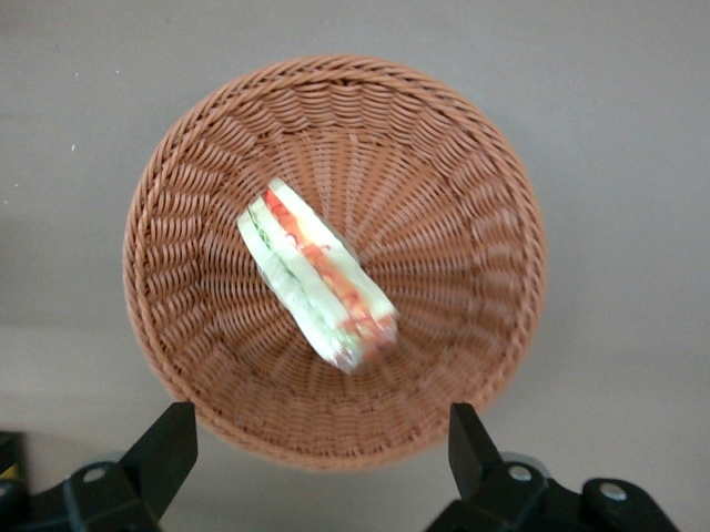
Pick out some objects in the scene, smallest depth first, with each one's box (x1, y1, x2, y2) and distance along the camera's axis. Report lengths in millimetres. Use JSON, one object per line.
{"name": "wrapped sandwich", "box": [237, 180, 397, 374], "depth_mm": 228}
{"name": "brown wicker basket", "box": [123, 55, 546, 470], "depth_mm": 329}

